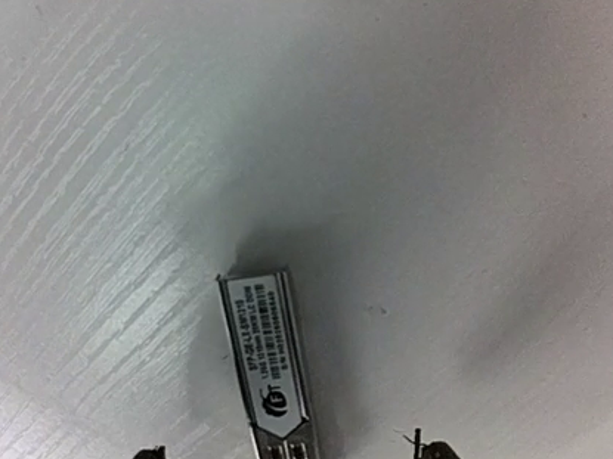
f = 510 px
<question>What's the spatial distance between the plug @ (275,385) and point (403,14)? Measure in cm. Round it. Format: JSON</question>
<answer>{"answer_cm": 7}</answer>
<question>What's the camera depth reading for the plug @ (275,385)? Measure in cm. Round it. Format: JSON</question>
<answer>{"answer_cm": 10}</answer>
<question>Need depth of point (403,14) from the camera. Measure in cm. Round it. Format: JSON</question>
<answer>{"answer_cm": 8}</answer>
